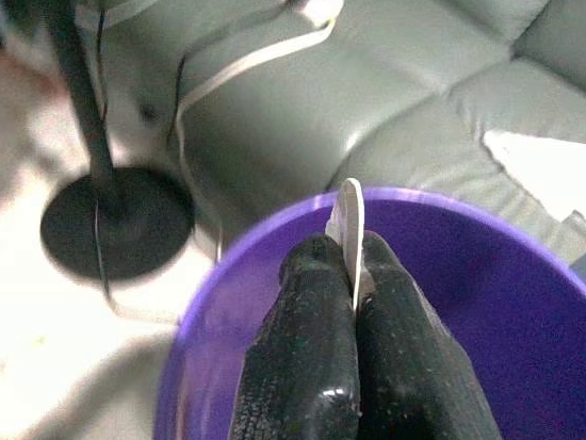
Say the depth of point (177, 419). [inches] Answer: 9.0 inches
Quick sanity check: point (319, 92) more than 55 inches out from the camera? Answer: Nope
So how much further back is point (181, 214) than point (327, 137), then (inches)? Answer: 13.4 inches
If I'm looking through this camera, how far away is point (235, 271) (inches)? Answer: 10.2 inches
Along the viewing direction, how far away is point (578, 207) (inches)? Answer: 22.1 inches
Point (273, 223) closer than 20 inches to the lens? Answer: Yep
